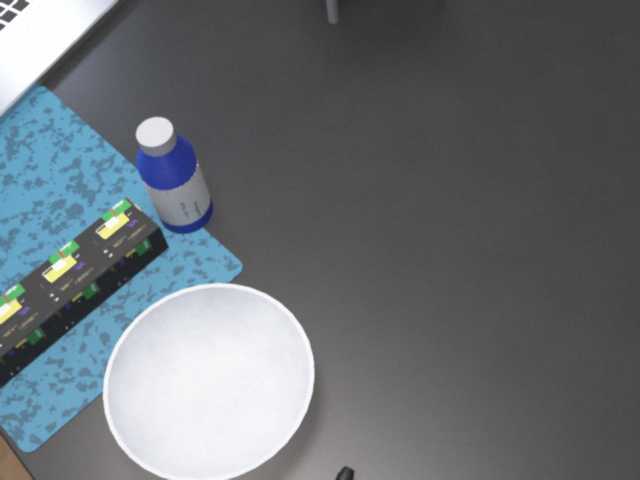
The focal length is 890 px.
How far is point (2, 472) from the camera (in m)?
1.697
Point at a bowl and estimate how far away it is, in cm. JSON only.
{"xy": [208, 383], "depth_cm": 72.0}
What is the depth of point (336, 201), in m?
0.806
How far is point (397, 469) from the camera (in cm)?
67.2
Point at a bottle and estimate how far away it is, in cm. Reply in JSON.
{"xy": [172, 177], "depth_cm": 73.1}
